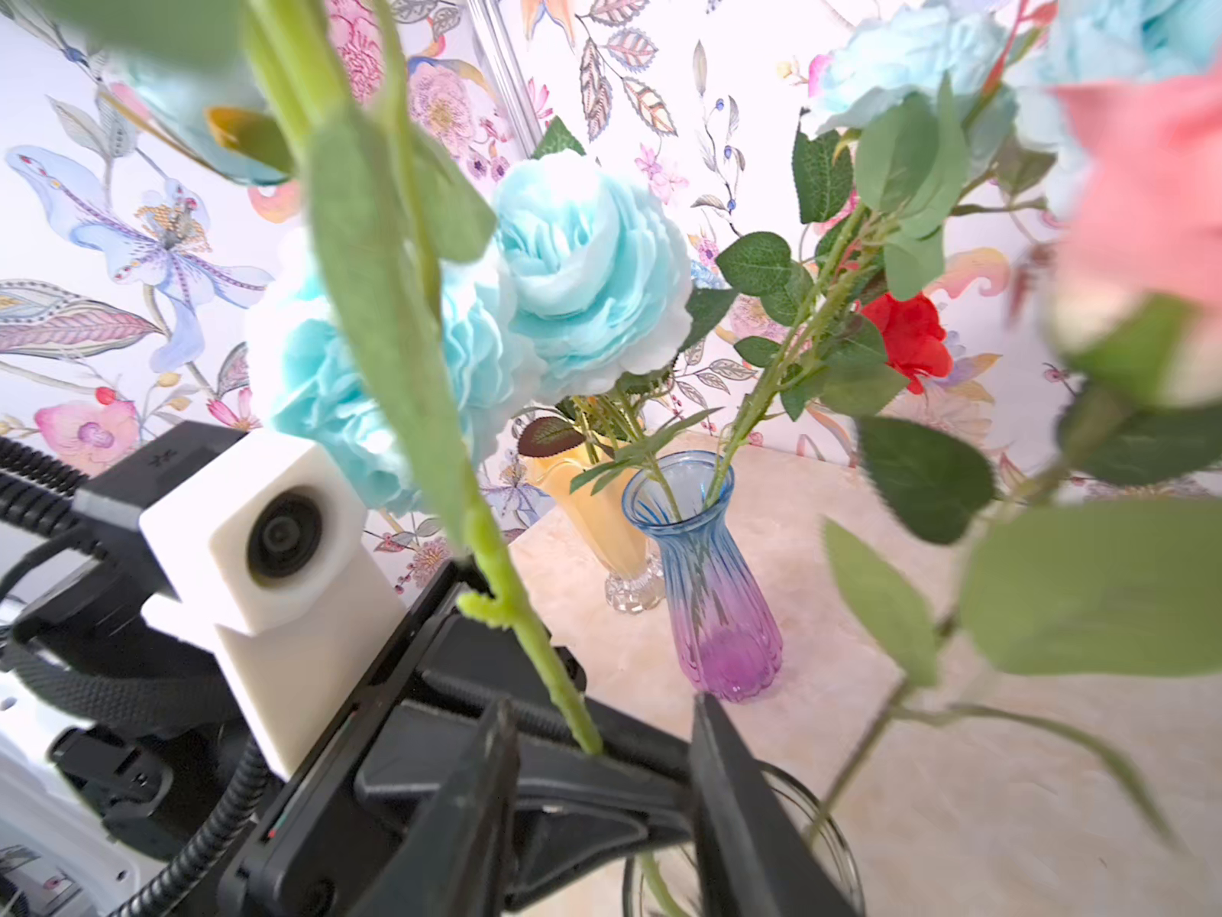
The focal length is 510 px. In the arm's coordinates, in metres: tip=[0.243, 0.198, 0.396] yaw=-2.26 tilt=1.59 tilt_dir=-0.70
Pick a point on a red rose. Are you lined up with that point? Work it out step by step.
Red rose: pixel (920, 351)
Where the gripper would land, going straight down: (649, 823)
Error right in the image ≈ 0.195 m
Error up in the image ≈ 0.268 m
Image right, in the arm's axes = (cos(yaw), sin(yaw)) = (cos(-2.26), sin(-2.26)) = (-0.636, -0.772)
Image up, in the arm's axes = (-sin(yaw), cos(yaw)) = (0.772, -0.636)
Move = error right · image right + error up · image up = 0.195 · (-0.636, -0.772) + 0.268 · (0.772, -0.636) = (0.083, -0.321) m
Goal = tip + move = (0.243, 0.198) + (0.083, -0.321) = (0.326, -0.123) m
Length of the move = √(0.083² + (-0.321)²) = 0.332 m
Lined up (within 0.02 m)? 0.332 ≥ 0.02, so no
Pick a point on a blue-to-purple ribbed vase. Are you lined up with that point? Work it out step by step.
Blue-to-purple ribbed vase: pixel (727, 635)
Where the gripper would land, going straight down: (649, 823)
Error right in the image ≈ 0.016 m
Error up in the image ≈ 0.295 m
Image right, in the arm's axes = (cos(yaw), sin(yaw)) = (cos(-2.26), sin(-2.26)) = (-0.636, -0.772)
Image up, in the arm's axes = (-sin(yaw), cos(yaw)) = (0.772, -0.636)
Move = error right · image right + error up · image up = 0.016 · (-0.636, -0.772) + 0.295 · (0.772, -0.636) = (0.218, -0.200) m
Goal = tip + move = (0.243, 0.198) + (0.218, -0.200) = (0.461, -0.002) m
Length of the move = √(0.218² + (-0.200)²) = 0.296 m
Lined up (within 0.02 m)? 0.296 ≥ 0.02, so no
